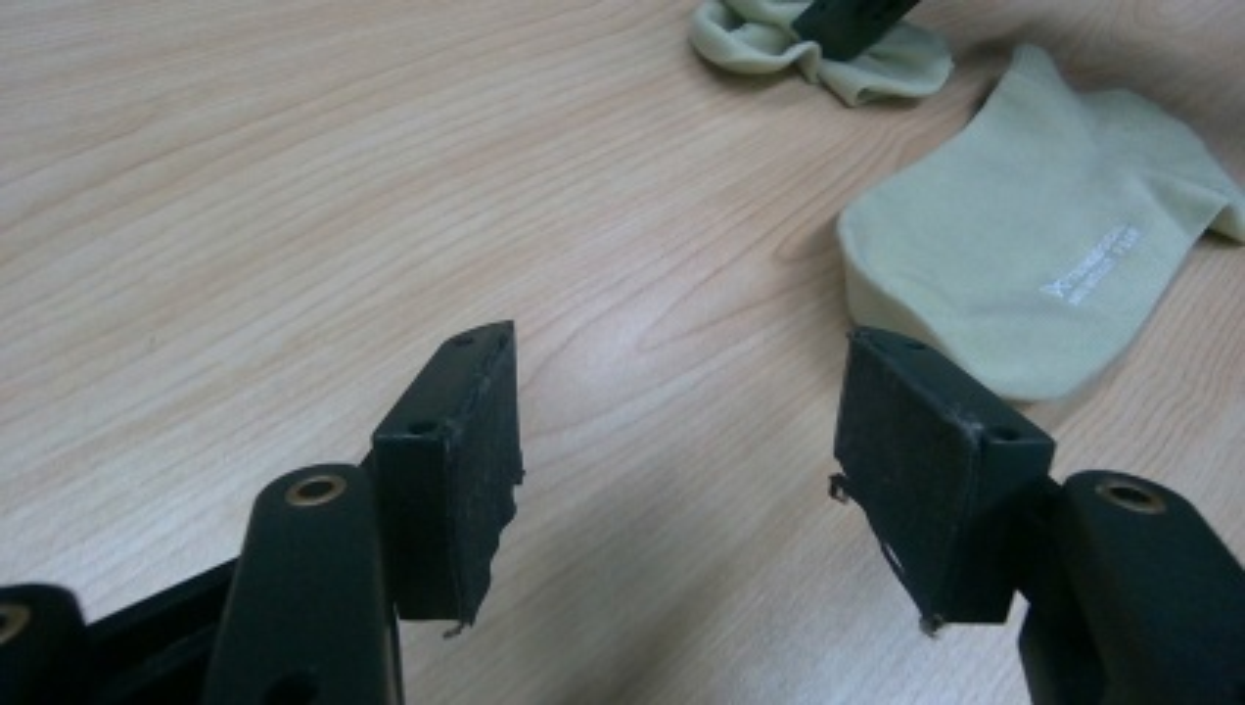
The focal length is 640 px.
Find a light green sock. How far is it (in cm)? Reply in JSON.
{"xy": [1017, 242], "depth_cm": 18.9}
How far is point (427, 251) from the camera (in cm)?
15.8
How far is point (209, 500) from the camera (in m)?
0.117
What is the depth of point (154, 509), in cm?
11.5
